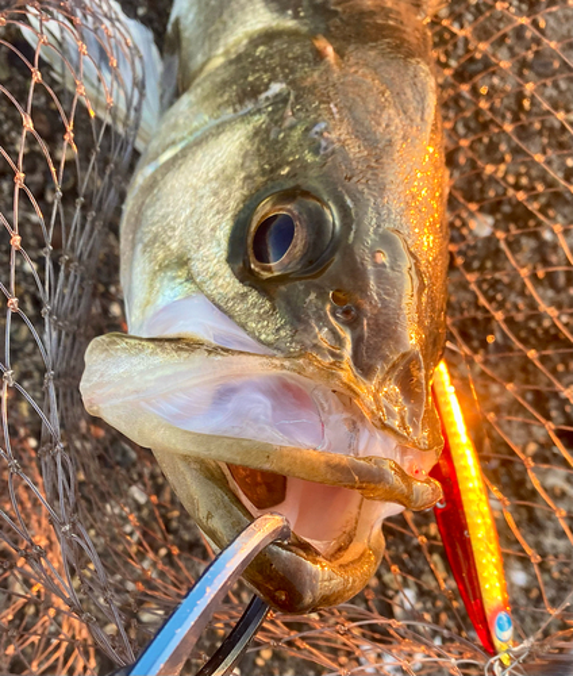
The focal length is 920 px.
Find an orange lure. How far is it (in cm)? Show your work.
Location: (469, 523)
Edge pixels: (439, 364), (493, 653)
Size in the image = sqrt((493 - 439)^2 + (653 - 364)^2) = 294 px
True size: about 8.2 cm
Depth = focal length * true size / size in the image = 920 * 8.2 / 294 = 25.7 cm
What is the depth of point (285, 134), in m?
0.199
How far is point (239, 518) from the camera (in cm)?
17.5
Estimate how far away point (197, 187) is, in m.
0.205
